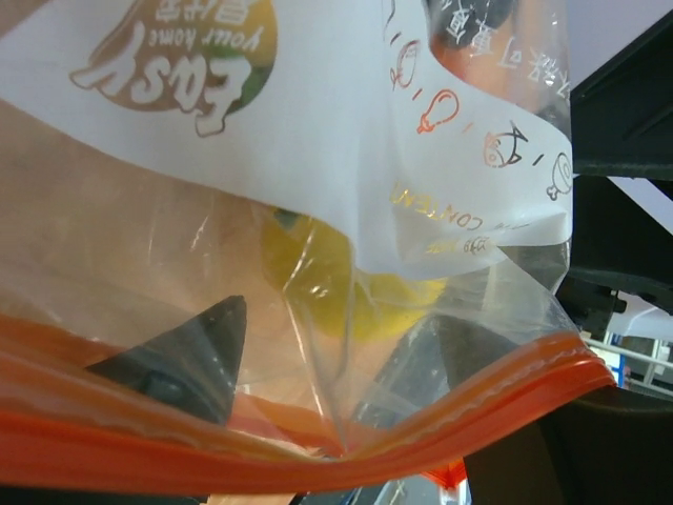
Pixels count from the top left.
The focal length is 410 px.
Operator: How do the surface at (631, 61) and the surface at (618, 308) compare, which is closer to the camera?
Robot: The surface at (631, 61).
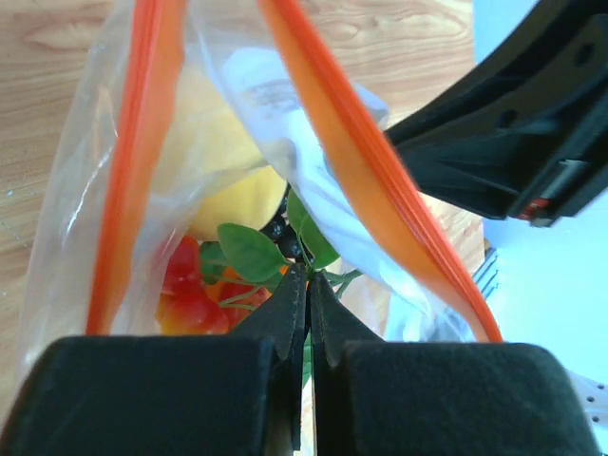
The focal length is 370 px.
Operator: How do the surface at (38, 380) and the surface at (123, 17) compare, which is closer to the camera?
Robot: The surface at (38, 380).
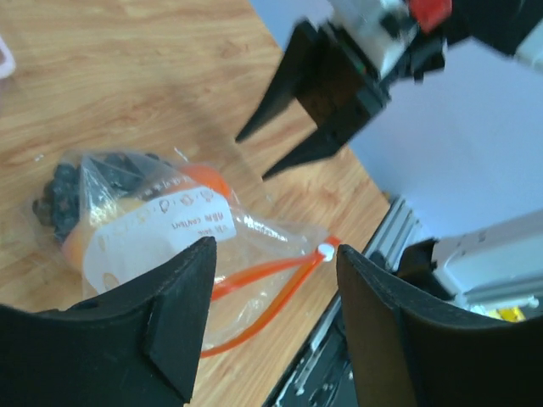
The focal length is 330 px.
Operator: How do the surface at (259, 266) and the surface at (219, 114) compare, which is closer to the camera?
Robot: The surface at (259, 266).
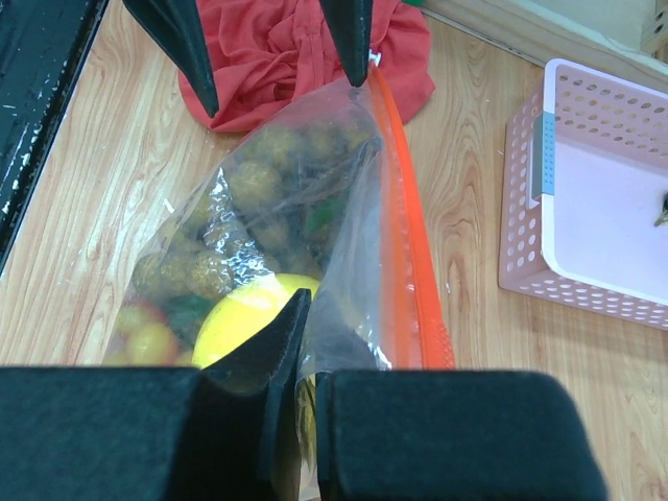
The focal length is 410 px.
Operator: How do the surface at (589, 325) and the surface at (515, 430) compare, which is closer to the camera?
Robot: The surface at (515, 430).
